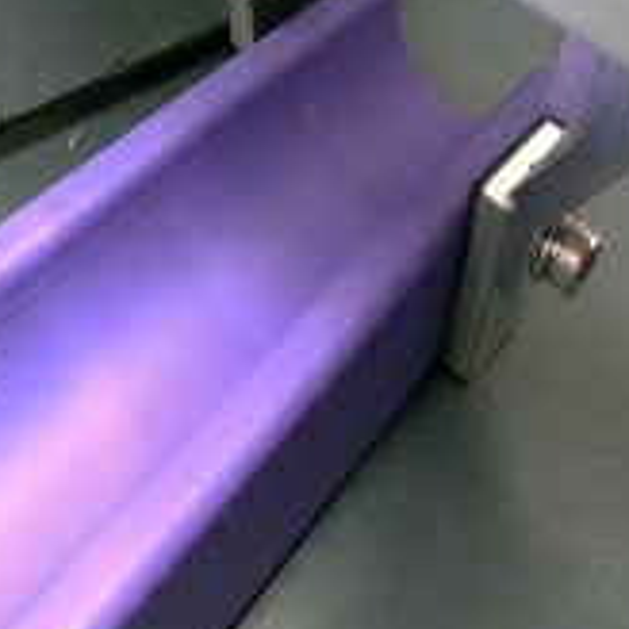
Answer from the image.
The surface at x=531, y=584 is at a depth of 0.109 m.
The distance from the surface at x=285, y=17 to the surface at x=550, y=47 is 0.098 m.
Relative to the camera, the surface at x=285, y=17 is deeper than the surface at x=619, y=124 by 0.053 m.
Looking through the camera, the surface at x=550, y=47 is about 0.199 m away.
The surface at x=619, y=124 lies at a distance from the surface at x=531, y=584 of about 0.064 m.
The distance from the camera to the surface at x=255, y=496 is 0.096 m.
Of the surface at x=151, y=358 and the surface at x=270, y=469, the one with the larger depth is the surface at x=151, y=358.
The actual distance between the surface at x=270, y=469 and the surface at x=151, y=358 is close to 0.036 m.
